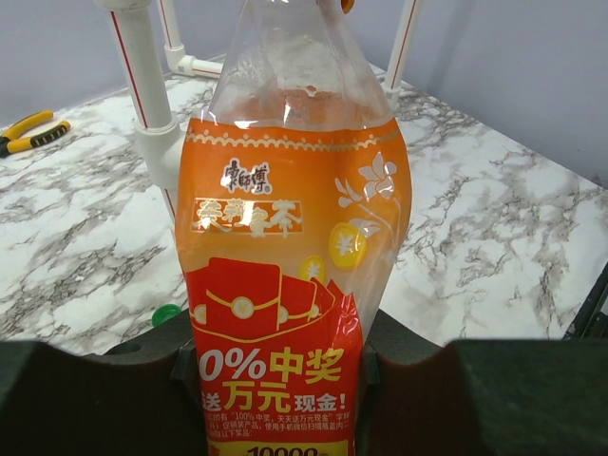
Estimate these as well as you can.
Which is further off, the surface at (199, 297) or the surface at (532, 28)?
The surface at (532, 28)
Which is further off, the surface at (74, 196) or the surface at (184, 32)?
The surface at (184, 32)
Which is further off, the surface at (514, 111) or the surface at (365, 198)?
The surface at (514, 111)
